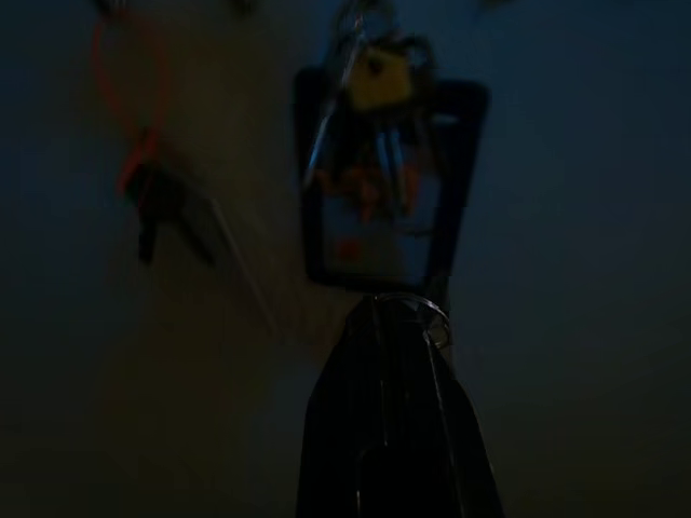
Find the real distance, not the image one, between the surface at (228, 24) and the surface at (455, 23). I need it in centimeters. 7.9
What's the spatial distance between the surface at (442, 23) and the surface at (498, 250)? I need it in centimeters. 10.1
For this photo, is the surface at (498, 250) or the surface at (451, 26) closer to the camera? surface at (451, 26)
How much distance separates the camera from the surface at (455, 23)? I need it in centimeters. 14.2
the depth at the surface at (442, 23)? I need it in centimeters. 14.2
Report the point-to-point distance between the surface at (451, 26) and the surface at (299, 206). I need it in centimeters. 9.0
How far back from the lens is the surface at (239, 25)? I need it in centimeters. 15.3
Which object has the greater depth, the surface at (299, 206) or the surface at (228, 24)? surface at (299, 206)
